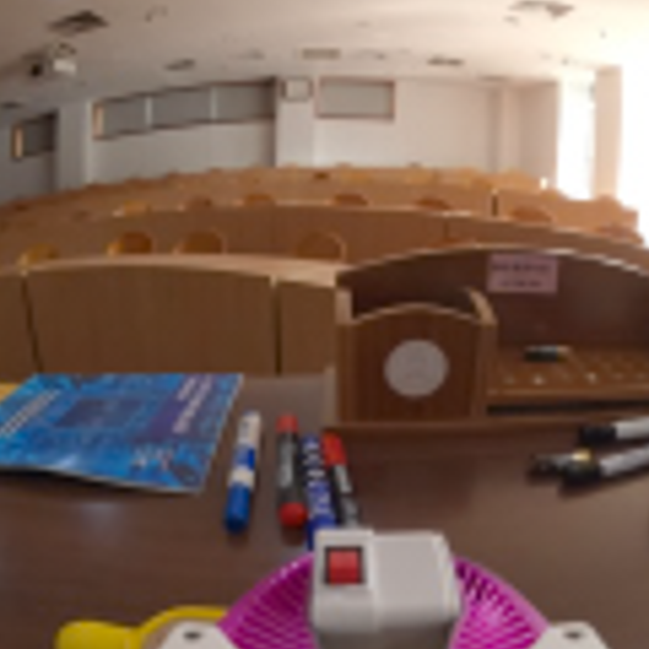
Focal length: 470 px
(1) Please compare point (x=386, y=186) and point (x=208, y=100) and say which is nearer to the camera.
Solution: Point (x=386, y=186).
(2) Estimate how far from the lens point (x=440, y=29) is. Round it.
Solution: 369 centimetres.
(3) I'd like the distance from the camera to point (x=613, y=127). Round it.
Solution: 426 centimetres.
(4) Does the camera see point (x=170, y=159) from a shorter distance than point (x=110, y=62)? (yes/no)
Solution: No.
(5) What distance is point (x=78, y=246) from the camera at? Round it.
Solution: 355 centimetres.
(6) How much distance lies between point (x=170, y=159) and point (x=613, y=127), point to point? Round it.
Solution: 603 centimetres.
(7) Please estimate how far point (x=440, y=29) lies from point (x=386, y=186). Round it.
Solution: 178 centimetres.
